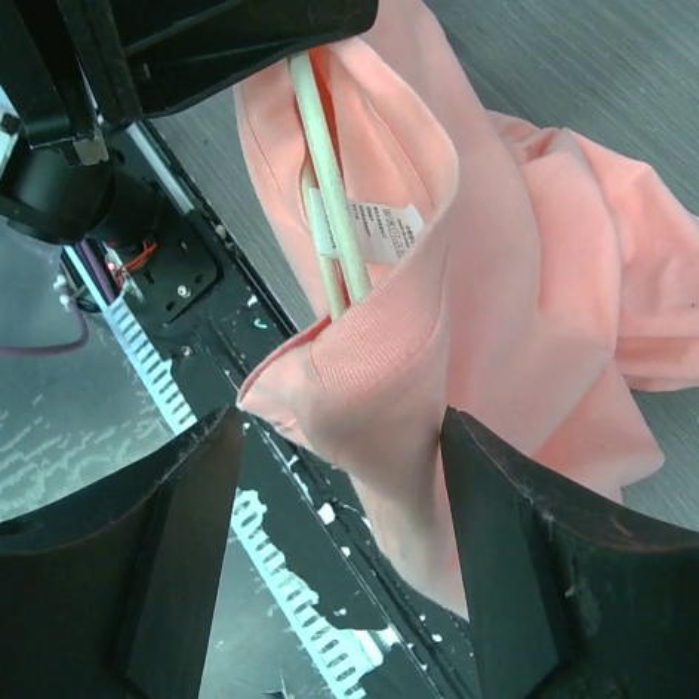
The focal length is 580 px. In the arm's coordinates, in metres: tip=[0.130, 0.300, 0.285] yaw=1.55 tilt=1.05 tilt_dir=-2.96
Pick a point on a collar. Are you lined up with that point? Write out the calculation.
Collar: pixel (378, 366)
Where the gripper would land if lowered vertically: (338, 419)
Offset right in the picture ≈ 0.012 m
Offset up in the picture ≈ 0.012 m
Picture right, in the arm's axes = (cos(yaw), sin(yaw)) = (cos(1.55), sin(1.55)) = (0.021, 1.000)
Picture up, in the arm's axes = (-sin(yaw), cos(yaw)) = (-1.000, 0.021)
Move = offset right × picture right + offset up × picture up = 0.012 × (0.021, 1.000) + 0.012 × (-1.000, 0.021) = (-0.012, 0.012) m
Target = tip + move = (0.130, 0.300) + (-0.012, 0.012) = (0.118, 0.312) m
Distance to move = √((-0.012)² + 0.012²) = 0.017 m
Lined up (within 0.02 m)? 0.017 < 0.02, so yes
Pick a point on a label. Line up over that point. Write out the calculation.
Label: pixel (385, 225)
Where the gripper would land if lowered vertically: (338, 419)
Offset right in the picture ≈ 0.003 m
Offset up in the picture ≈ 0.063 m
Picture right, in the arm's axes = (cos(yaw), sin(yaw)) = (cos(1.55), sin(1.55)) = (0.021, 1.000)
Picture up, in the arm's axes = (-sin(yaw), cos(yaw)) = (-1.000, 0.021)
Move = offset right × picture right + offset up × picture up = 0.003 × (0.021, 1.000) + 0.063 × (-1.000, 0.021) = (-0.063, 0.004) m
Target = tip + move = (0.130, 0.300) + (-0.063, 0.004) = (0.067, 0.304) m
Distance to move = √((-0.063)² + 0.004²) = 0.063 m
Lined up before the move (within 0.02 m)? 0.063 ≥ 0.02, so no
